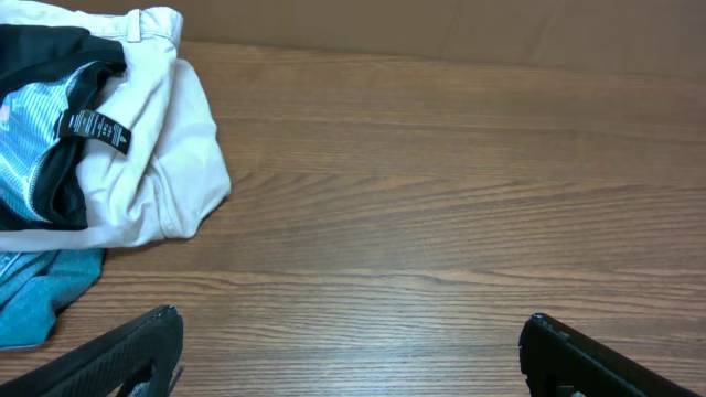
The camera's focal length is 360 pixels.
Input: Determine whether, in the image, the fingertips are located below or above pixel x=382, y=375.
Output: In the image, the fingertips are above pixel x=382, y=375.
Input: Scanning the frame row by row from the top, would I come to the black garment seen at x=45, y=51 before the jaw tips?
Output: Yes.
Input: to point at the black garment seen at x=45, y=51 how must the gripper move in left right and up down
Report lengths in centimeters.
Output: Lining up the fingers on the black garment means moving them 26.6 centimetres to the left and 5.2 centimetres up.
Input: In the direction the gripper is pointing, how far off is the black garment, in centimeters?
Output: Depth-wise, along the approach, the black garment lies in front of the fingers by 26.0 centimetres.
